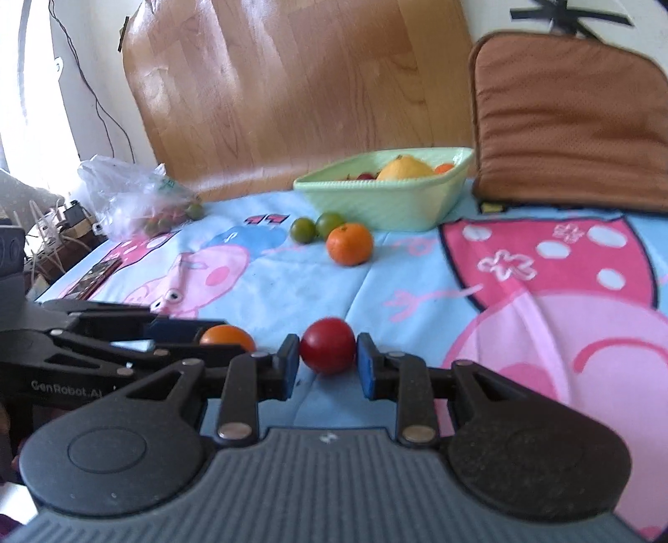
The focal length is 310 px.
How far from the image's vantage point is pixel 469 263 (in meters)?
0.216

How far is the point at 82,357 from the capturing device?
96 millimetres

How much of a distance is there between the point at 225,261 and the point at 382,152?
10.42 inches

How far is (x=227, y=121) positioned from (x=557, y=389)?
67.5 centimetres

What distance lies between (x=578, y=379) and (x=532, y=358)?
1.14 inches

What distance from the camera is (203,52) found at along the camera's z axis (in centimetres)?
49.3

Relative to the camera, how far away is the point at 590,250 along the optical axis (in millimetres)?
183

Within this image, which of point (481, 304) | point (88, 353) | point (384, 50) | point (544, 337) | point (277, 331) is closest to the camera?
point (88, 353)

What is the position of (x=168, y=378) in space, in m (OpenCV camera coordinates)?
(-0.045, 0.031, 0.077)

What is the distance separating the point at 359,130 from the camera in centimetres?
49.4

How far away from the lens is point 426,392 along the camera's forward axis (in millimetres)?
72

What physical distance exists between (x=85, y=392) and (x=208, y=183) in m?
0.687

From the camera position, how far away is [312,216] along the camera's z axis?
392 millimetres

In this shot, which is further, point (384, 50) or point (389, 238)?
point (384, 50)

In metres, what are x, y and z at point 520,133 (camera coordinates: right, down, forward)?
(0.289, -0.200, 0.363)

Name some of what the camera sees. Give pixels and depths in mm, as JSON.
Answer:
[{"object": "red tomato", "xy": [327, 345], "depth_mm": 137}]

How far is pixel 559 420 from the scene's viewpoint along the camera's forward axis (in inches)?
1.91
